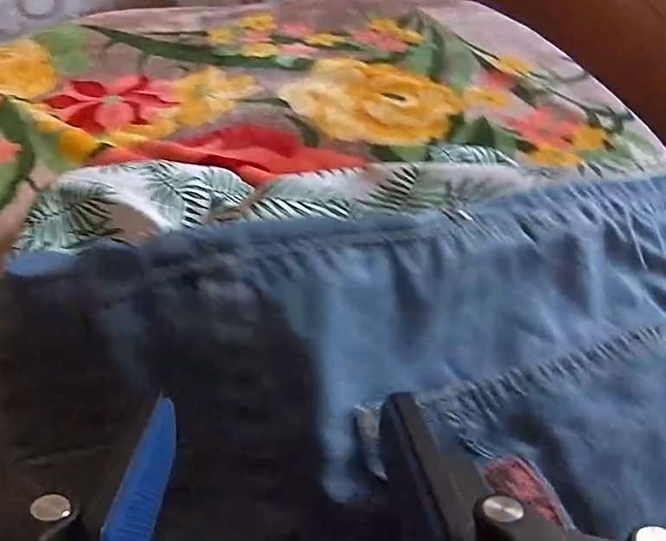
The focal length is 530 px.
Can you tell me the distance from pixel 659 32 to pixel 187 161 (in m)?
1.325

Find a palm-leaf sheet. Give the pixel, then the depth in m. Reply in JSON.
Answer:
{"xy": [136, 208], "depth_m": 0.483}

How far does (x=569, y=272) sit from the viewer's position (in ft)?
0.612

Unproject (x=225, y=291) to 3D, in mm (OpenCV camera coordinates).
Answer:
(-27, 5, 133)

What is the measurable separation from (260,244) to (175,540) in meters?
0.080

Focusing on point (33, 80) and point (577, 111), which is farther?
point (577, 111)

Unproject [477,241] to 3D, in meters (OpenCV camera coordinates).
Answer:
(0.048, -0.010, 0.175)

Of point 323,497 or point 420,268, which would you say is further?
point 420,268

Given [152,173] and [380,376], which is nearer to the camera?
[380,376]

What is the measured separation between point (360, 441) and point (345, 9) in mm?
1235

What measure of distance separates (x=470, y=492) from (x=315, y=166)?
2.235 ft

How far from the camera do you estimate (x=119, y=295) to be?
126 millimetres

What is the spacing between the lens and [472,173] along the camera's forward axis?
44.2cm

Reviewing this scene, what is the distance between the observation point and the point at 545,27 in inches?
62.37

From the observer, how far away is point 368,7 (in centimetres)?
118.2

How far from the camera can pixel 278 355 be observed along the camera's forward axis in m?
0.131

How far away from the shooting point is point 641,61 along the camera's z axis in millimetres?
1276

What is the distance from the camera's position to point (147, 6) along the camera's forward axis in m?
1.572

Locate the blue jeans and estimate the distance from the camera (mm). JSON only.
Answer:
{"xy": [594, 355], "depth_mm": 167}
